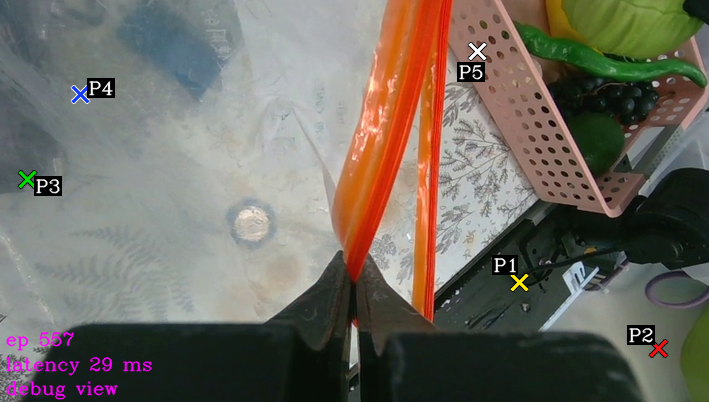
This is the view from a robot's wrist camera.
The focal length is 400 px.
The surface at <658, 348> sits 56.5cm from the camera.
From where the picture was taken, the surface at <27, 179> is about 25.7cm away.
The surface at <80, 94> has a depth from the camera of 26.6cm.
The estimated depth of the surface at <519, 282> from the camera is 43.7cm.
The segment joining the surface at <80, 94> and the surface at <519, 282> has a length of 43.8cm.
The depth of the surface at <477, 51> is 35.3cm.
